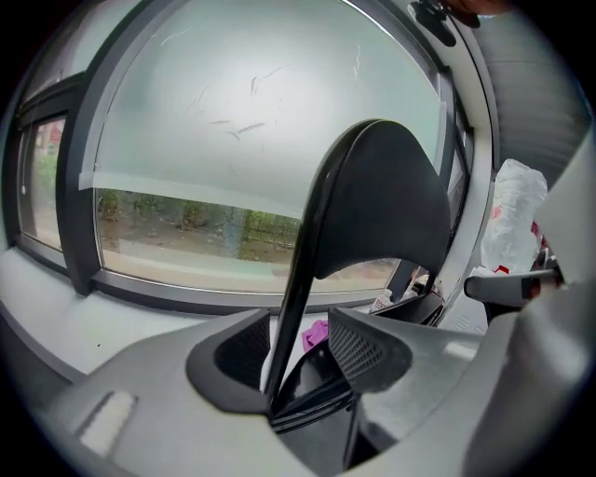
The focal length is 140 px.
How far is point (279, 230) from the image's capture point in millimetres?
473

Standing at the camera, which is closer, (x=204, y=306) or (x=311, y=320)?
(x=204, y=306)

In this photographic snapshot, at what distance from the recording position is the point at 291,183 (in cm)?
39.9

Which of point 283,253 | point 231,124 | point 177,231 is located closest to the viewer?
point 231,124

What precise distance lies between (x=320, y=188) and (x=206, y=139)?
0.384 m

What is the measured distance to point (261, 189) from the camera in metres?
0.378

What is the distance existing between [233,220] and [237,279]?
0.217 m

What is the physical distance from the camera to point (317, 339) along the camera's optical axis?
428 millimetres

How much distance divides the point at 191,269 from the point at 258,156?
16.77 inches

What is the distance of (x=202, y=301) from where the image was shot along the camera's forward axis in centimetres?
37.8

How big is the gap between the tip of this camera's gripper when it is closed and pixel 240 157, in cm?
38.7

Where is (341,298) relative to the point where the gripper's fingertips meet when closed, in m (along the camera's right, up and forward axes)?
(0.208, -0.235, 0.544)

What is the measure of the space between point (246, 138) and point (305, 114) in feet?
0.636

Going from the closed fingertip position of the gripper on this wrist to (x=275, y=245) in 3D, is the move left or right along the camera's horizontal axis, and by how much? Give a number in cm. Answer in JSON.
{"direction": "left", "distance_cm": 8.8}

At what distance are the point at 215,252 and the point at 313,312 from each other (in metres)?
0.459

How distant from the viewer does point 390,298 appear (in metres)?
0.843

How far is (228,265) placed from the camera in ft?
1.485

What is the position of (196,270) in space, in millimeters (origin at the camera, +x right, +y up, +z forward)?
(-351, -103, 417)

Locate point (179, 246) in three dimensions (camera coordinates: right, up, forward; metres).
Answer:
(-0.381, -0.018, 0.373)

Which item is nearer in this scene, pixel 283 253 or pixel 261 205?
pixel 261 205

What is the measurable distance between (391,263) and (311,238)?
38.73 inches

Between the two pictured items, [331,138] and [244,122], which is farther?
[331,138]

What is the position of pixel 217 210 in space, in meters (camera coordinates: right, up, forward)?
(-0.237, 0.091, 0.376)

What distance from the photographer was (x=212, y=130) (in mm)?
276

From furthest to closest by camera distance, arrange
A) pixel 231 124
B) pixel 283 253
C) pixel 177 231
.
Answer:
pixel 283 253
pixel 177 231
pixel 231 124

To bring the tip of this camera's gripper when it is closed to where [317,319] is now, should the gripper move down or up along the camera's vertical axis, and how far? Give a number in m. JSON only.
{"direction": "down", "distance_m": 0.276}

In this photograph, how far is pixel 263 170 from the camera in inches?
14.19
